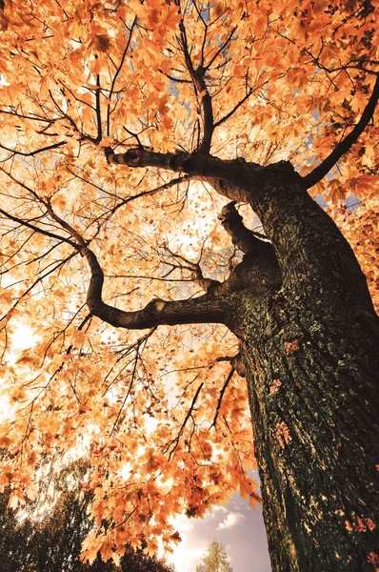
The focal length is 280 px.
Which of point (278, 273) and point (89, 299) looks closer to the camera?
point (278, 273)

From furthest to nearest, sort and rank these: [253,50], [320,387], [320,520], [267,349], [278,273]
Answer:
[253,50], [278,273], [267,349], [320,387], [320,520]

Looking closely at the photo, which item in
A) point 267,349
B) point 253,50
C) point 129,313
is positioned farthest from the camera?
point 253,50

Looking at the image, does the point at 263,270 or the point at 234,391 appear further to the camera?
the point at 234,391

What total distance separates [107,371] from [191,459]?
6.72 feet

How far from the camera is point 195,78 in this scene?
3.75 m

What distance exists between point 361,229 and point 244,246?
817 cm

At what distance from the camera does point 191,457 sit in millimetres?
3873

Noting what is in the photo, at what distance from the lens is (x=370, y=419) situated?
46.1 inches

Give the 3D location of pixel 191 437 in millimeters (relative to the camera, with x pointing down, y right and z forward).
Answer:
(2153, 34, 4008)

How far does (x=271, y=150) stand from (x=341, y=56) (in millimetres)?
1713

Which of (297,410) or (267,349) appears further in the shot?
(267,349)

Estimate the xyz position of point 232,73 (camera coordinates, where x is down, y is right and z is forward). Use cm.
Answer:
(-323, 66, 429)

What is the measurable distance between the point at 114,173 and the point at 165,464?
452 cm

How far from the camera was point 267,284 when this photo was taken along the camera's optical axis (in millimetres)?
2215

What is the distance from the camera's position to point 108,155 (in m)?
3.76

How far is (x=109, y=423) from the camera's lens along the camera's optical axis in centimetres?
482

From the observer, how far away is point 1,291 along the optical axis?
3.63 meters

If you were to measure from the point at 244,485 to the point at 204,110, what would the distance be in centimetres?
457

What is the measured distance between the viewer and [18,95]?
3.10 metres

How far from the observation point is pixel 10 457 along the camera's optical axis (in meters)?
3.72

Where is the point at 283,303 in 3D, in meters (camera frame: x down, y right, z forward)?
(0.11, 0.61, 1.82)

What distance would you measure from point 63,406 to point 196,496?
251cm
